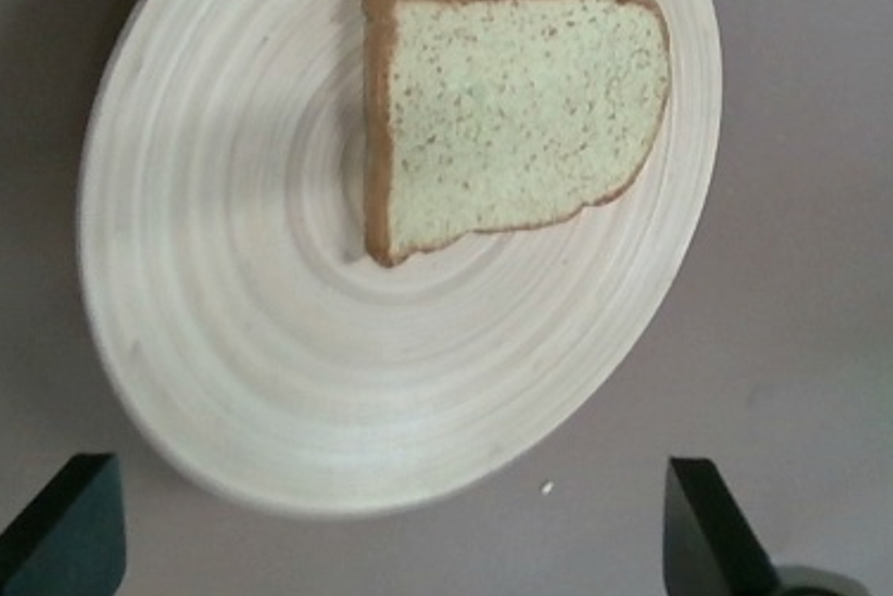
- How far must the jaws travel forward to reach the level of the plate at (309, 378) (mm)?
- Still 216 mm.
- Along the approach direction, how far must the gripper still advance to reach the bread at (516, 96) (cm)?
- Still 22.3 cm.
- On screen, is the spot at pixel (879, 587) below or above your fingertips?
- The spot at pixel (879, 587) appears below the fingertips in the picture.
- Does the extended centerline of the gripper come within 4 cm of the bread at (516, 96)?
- no
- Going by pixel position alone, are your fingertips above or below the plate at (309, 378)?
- In the photo, the fingertips are below the plate at (309, 378).
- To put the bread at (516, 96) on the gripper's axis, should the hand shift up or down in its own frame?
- It's up in the gripper's frame.
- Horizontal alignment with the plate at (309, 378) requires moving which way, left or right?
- Left, no doubt.
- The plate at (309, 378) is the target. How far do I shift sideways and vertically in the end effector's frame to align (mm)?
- Shift 49 mm to the left and 46 mm down.
